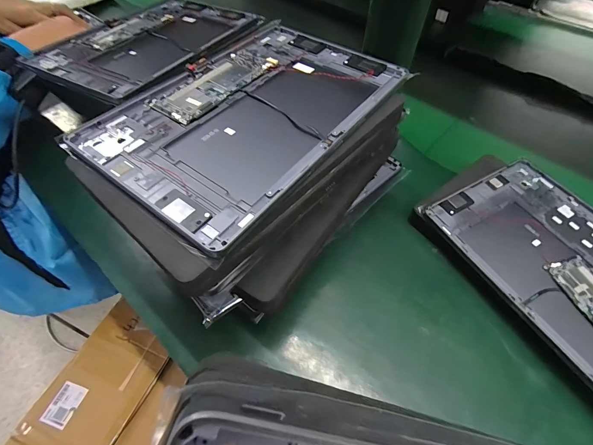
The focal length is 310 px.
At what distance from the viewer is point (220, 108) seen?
265 millimetres

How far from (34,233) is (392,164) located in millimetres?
575

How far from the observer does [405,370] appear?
281mm

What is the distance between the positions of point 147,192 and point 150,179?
0.042 feet

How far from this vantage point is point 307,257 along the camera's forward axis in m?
0.260

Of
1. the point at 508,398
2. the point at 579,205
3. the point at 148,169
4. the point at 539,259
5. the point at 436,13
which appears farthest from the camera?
the point at 436,13

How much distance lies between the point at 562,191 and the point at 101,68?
55.4 cm

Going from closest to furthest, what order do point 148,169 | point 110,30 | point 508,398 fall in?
point 148,169, point 508,398, point 110,30

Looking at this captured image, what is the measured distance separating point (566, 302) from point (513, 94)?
0.473 metres

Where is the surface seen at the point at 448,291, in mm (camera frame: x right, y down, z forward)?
(156, 71, 317)

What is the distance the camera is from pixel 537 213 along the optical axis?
13.50 inches

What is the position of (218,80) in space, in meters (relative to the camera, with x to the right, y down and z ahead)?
(-0.072, -0.131, 0.285)

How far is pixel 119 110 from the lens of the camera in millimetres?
256

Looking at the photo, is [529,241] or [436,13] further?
[436,13]

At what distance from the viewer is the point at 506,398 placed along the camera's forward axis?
26.7 cm

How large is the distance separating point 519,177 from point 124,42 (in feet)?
1.704

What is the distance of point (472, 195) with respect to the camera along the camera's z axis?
355 mm

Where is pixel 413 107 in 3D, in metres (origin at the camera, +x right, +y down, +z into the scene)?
(0.191, -0.188, 0.503)

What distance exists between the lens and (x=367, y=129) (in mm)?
255

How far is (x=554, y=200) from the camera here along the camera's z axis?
352 millimetres

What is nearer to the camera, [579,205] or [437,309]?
[437,309]

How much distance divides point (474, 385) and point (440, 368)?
1.17 inches

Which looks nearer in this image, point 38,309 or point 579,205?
point 579,205
